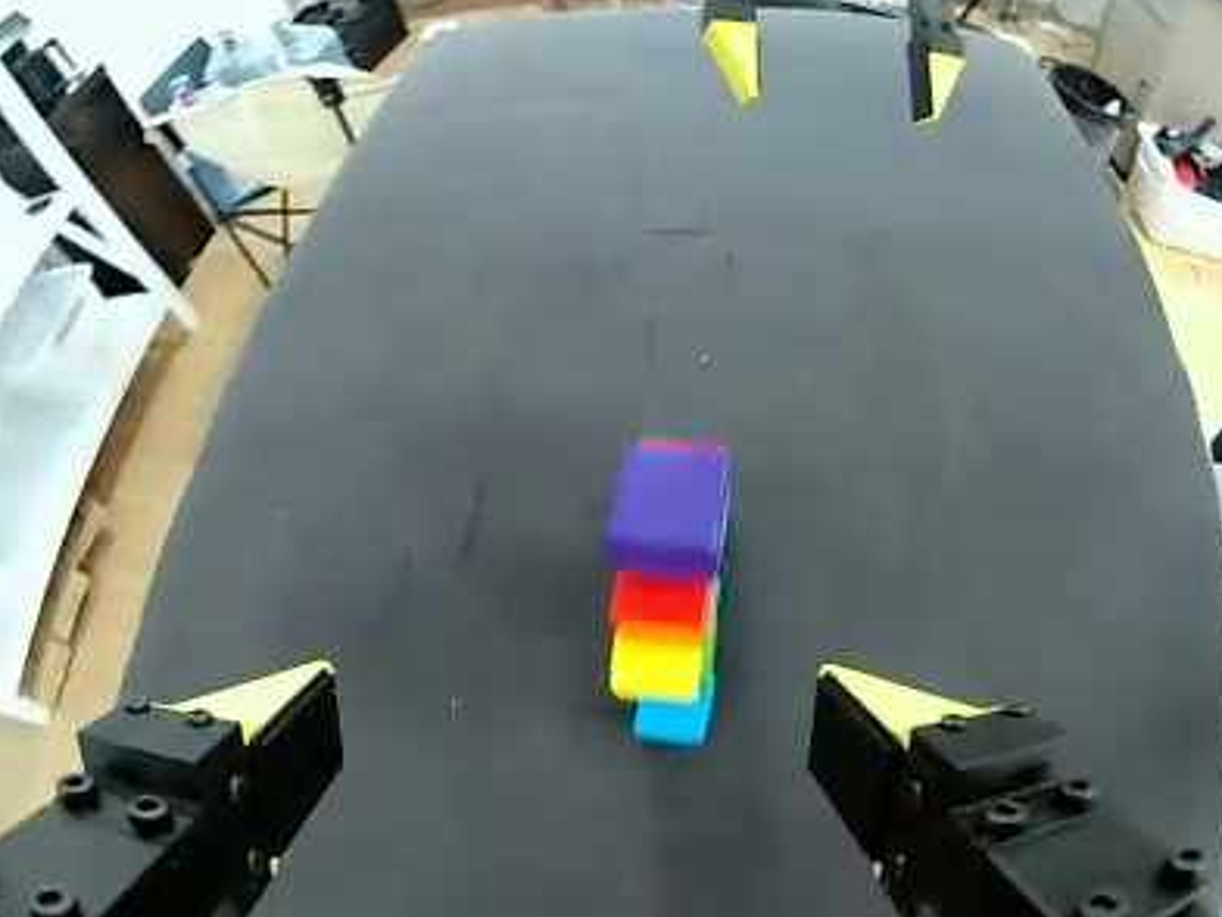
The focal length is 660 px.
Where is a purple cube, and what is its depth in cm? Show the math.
Position in the image: (671, 506)
Endpoints: (614, 499), (725, 518)
Apparent span = sqrt((725 - 614)^2 + (518 - 499)^2) = 113 px
Physical span: about 3.5 cm
Depth = focal length * physical span / apparent span = 660 * 3.5 / 113 = 20.4 cm
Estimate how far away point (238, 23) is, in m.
1.740
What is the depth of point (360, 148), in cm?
55.3
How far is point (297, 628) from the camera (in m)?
0.333
